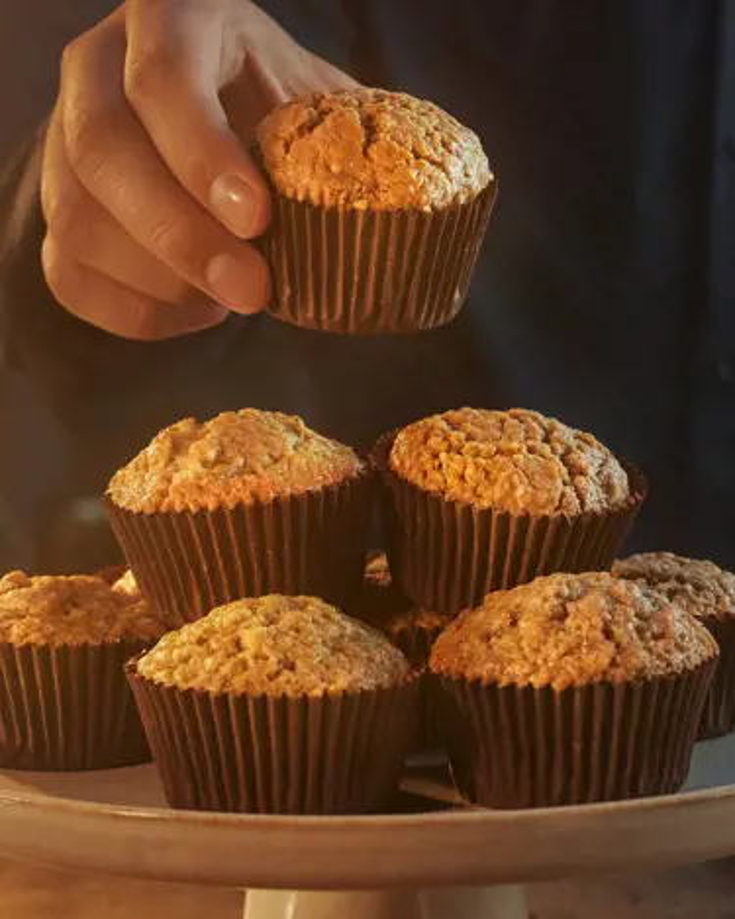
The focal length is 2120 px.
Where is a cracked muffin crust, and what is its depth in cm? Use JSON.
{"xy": [573, 635], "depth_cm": 52.1}
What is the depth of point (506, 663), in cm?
52.5
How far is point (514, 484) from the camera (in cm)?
56.3
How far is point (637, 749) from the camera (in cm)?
52.2
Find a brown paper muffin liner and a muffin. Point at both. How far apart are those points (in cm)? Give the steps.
Brown paper muffin liner: pixel (277, 747), depth ≈ 50.7 cm
Muffin: pixel (277, 710), depth ≈ 50.3 cm
Gap in the image plane ≈ 0.9 cm
Depth gap = 50.7 - 50.3 = 0.4 cm
Total distance = √(gap in the image plane² + depth gap²) = √(0.9² + 0.4²) = 1.0 cm
